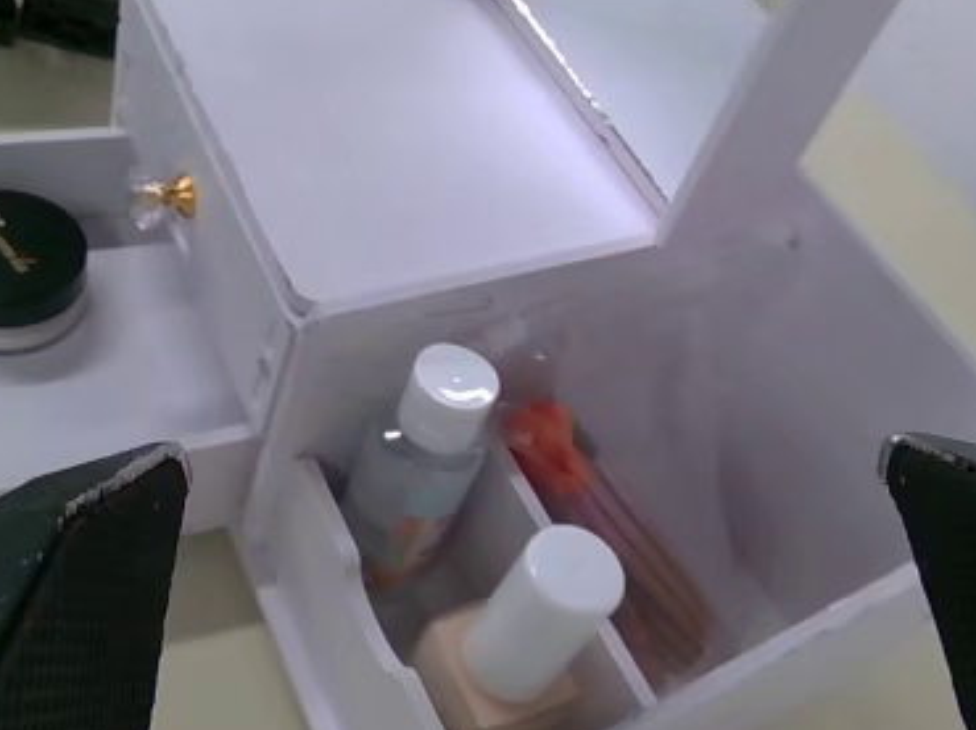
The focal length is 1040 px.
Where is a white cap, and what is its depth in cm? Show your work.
Pixel: (547, 610)
Endpoints: (502, 585), (586, 644)
Size in the image = √((586 - 502)² + (644 - 585)²) = 103 px
True size ≈ 2.4 cm
Depth = focal length × true size / size in the image = 1040 × 2.4 / 103 = 24.2 cm
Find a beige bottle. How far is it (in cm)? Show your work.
Pixel: (489, 662)
Endpoints: (481, 605), (576, 700)
Size in the image = √((576 - 481)² + (700 - 605)²) = 134 px
True size ≈ 3.5 cm
Depth = focal length × true size / size in the image = 1040 × 3.5 / 134 = 27.2 cm
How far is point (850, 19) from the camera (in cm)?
25.0
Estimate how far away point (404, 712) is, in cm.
26.3
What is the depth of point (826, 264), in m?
0.340
